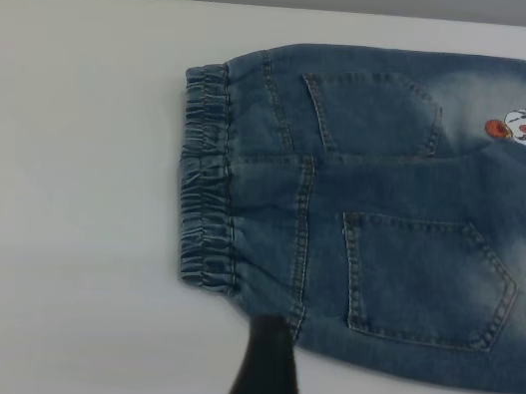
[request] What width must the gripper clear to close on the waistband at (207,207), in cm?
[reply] around 4.0 centimeters
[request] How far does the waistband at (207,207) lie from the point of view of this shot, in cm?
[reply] around 52.0 centimeters
